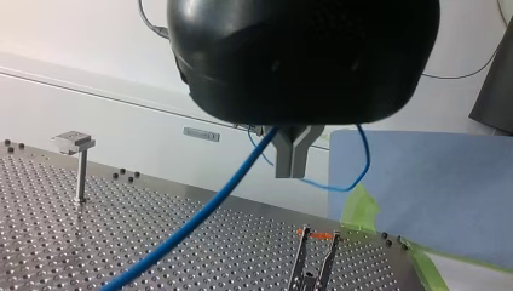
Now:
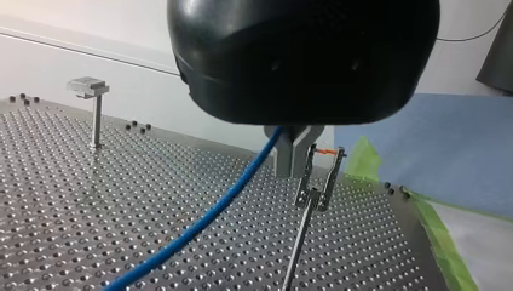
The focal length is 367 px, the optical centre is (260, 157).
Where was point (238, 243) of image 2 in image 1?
out of view
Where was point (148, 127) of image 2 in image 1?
[136, 175]
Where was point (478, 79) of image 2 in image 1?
[471, 116]
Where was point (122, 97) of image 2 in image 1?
[113, 134]
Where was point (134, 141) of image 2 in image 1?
[121, 192]
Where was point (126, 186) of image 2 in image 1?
[109, 250]
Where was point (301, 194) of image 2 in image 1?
[295, 280]
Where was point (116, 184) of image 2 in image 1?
[99, 248]
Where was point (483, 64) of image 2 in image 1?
[476, 102]
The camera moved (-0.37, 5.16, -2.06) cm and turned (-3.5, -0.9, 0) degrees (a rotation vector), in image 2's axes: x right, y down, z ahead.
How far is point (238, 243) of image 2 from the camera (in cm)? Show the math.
In image 1: out of view, so can't triangulate
Depth by eye ~ 45.0 cm
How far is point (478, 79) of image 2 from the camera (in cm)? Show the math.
In image 1: (471, 116)
Lens distortion: small
Corrected for the turn = (471, 116) rotated by (3.5, 0.9, 0) degrees = (481, 93)
Shift in y = 93 - 79 = 14 px
Pixels from centre = 93 - 157 = -64 px
Depth = (focal length * move down - pixels from centre * move ahead) / shift = (367 * 5.16 - (-64) * (-2.06)) / 14 = (1893.72 - 131.84) / 14 = 1761.88 / 14 = 125.8 cm
